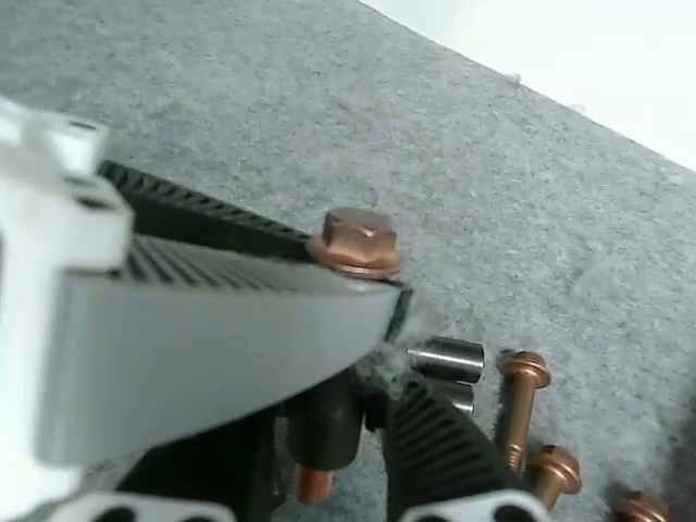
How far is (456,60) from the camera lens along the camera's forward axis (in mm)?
458

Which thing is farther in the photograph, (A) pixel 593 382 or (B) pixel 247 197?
(B) pixel 247 197

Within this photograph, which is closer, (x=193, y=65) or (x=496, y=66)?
(x=193, y=65)

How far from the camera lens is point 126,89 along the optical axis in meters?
0.334

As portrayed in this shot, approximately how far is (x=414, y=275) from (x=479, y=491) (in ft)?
0.597

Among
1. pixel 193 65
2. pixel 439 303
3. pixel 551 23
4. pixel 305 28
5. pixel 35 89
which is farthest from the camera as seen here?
pixel 305 28

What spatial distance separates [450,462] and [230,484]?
37 millimetres

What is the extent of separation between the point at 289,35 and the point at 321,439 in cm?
40.9

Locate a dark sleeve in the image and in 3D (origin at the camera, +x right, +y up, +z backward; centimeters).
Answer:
(322, 420), at (-0.9, -3.5, -10.9)

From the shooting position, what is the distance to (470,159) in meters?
0.347

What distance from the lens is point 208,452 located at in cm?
8.6

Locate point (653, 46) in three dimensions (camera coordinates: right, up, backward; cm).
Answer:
(22.0, 16.2, -36.9)

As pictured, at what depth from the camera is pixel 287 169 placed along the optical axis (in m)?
0.304

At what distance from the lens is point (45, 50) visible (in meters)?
0.351

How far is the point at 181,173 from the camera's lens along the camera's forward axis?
0.931 feet

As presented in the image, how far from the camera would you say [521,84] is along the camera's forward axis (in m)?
0.446

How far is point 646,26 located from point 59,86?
419mm

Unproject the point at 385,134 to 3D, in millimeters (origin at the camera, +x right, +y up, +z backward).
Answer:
(17, 91, -351)
